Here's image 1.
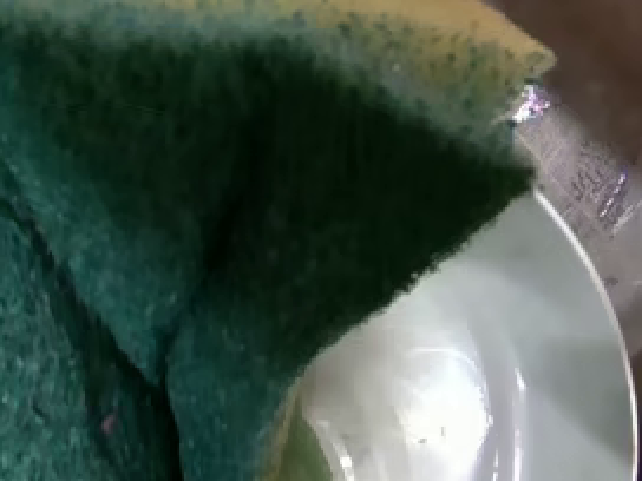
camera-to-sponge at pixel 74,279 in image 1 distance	7.0 cm
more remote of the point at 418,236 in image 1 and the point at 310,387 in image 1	the point at 310,387 in image 1
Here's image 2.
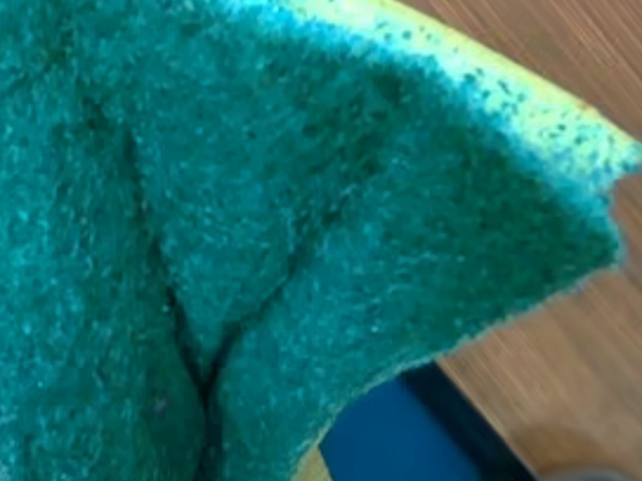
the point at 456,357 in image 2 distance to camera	37.4 cm
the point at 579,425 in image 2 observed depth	39.6 cm
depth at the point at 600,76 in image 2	39.6 cm
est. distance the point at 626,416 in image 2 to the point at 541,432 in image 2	4.6 cm
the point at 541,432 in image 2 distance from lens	38.9 cm
